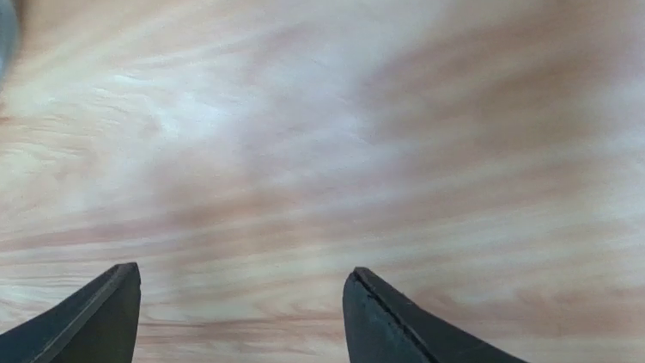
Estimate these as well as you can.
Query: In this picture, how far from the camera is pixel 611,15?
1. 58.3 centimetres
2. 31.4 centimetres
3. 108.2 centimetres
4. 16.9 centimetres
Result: 4
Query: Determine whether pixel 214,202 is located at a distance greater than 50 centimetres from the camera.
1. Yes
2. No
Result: 2
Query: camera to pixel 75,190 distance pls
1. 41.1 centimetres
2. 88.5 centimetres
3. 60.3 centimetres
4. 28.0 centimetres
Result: 4
